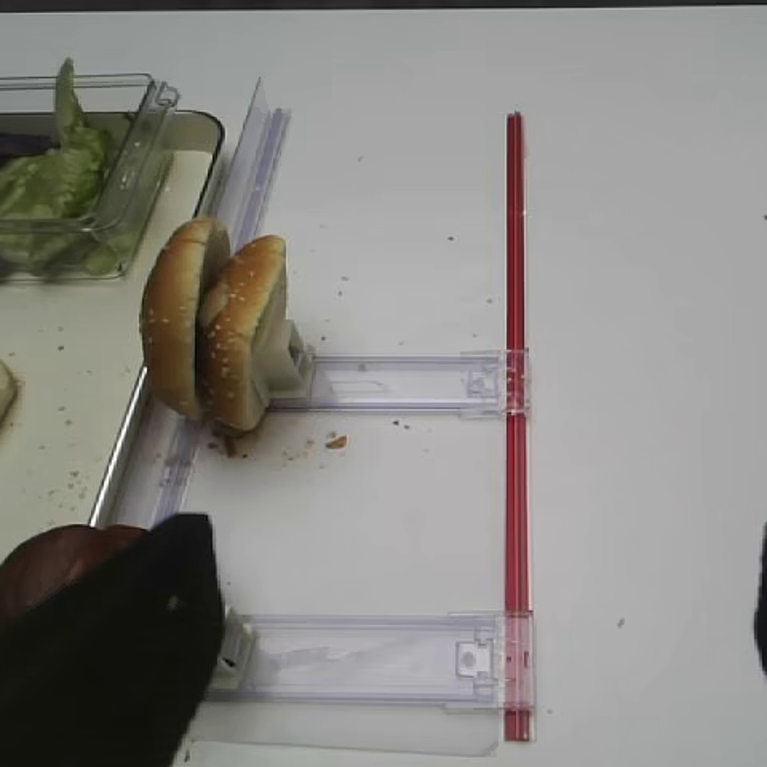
Given the gripper's current pointing direction, how far ahead of the fingertips is the patties at (55, 564)? [cm] Roughly is fine.
14 centimeters
Checking alignment with the patties at (55, 564): does the arm go left or right?
Left
